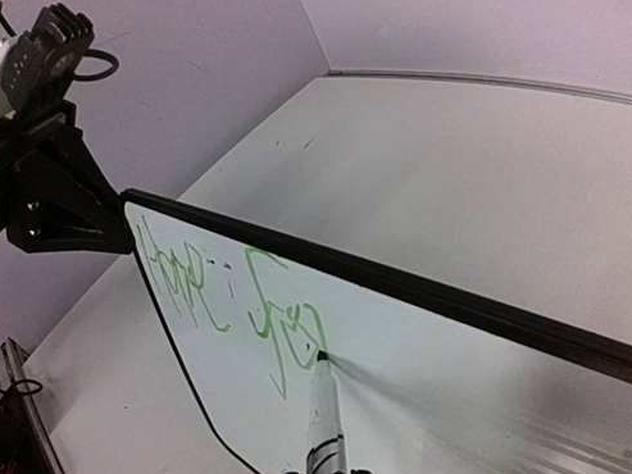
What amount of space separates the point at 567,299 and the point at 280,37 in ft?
2.12

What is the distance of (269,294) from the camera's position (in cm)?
14.7

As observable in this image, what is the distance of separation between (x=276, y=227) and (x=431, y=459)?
40.4 centimetres

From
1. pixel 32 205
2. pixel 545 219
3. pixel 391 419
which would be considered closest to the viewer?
pixel 391 419

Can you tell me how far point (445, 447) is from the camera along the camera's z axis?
0.386 feet

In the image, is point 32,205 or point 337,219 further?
point 337,219

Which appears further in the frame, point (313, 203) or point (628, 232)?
point (313, 203)

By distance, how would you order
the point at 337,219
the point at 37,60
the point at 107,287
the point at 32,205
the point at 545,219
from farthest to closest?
the point at 107,287
the point at 337,219
the point at 545,219
the point at 32,205
the point at 37,60

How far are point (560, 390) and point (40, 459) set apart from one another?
1.642 feet

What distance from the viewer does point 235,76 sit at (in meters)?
0.70

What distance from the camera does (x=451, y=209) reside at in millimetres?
423

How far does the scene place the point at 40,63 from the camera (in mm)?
161

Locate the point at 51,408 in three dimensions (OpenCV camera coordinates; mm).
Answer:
(-322, 201, 442)

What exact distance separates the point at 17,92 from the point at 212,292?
0.14 meters

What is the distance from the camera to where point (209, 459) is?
1.069 feet

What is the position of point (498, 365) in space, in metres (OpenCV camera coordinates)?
(0.040, 0.028, 0.089)

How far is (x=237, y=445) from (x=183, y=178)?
0.49 m

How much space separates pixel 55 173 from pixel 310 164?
399 millimetres

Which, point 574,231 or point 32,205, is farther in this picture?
point 574,231

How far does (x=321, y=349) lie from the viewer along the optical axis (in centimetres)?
13.9

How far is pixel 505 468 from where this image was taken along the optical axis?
0.10m

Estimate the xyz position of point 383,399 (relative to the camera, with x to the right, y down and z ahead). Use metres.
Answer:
(0.021, 0.049, 0.127)

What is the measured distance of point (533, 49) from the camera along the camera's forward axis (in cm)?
51.9
